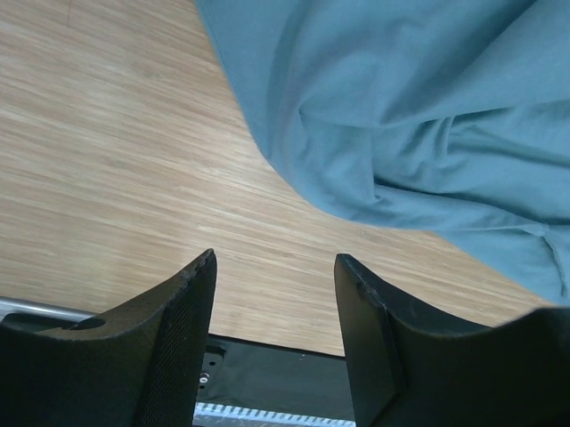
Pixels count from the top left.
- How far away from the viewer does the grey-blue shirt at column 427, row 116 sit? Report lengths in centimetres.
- Around 22.8 cm.
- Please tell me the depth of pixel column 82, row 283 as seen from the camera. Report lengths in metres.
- Around 0.299 m.
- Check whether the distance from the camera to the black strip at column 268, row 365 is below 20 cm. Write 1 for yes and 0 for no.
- 0
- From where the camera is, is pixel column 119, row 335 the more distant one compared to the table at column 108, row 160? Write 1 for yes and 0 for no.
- 0
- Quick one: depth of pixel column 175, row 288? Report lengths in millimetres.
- Around 101 mm.
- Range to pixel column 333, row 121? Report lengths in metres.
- Around 0.237 m.
